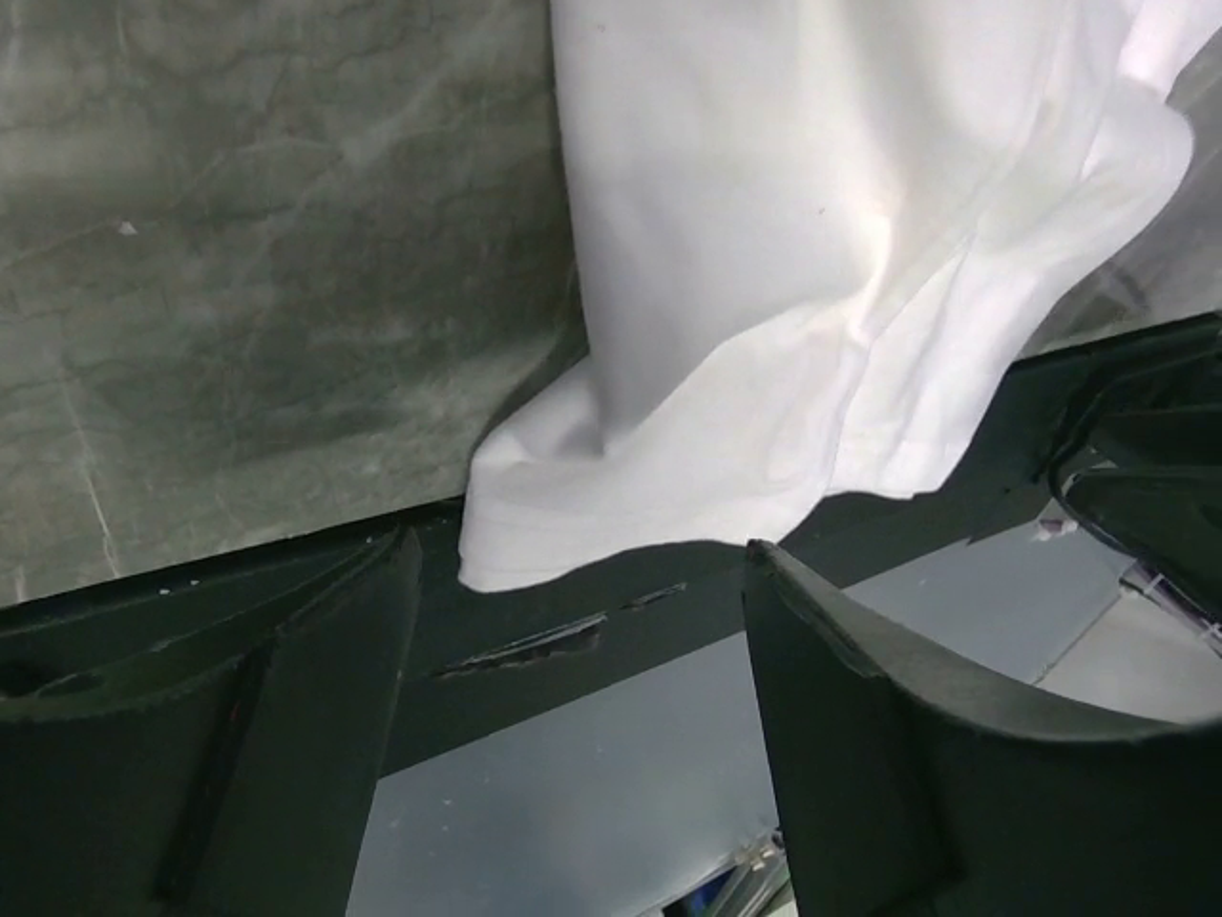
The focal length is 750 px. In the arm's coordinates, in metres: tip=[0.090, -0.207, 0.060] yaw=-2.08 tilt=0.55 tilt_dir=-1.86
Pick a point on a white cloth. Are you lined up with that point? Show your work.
White cloth: pixel (837, 199)
Going straight down, the gripper lands at: (474, 402)
Offset right in the image ≈ 0.094 m
Offset up in the image ≈ 0.037 m
Image right, in the arm's axes = (cos(yaw), sin(yaw)) = (cos(-2.08), sin(-2.08)) = (-0.487, -0.873)
Image up, in the arm's axes = (-sin(yaw), cos(yaw)) = (0.873, -0.487)
Move = offset right · image right + offset up · image up = 0.094 · (-0.487, -0.873) + 0.037 · (0.873, -0.487) = (-0.013, -0.100) m
Goal = tip + move = (0.090, -0.207) + (-0.013, -0.100) = (0.077, -0.307) m
Length of the move = √((-0.013)² + (-0.100)²) = 0.101 m
Lined up (within 0.02 m)? 0.101 ≥ 0.02, so no
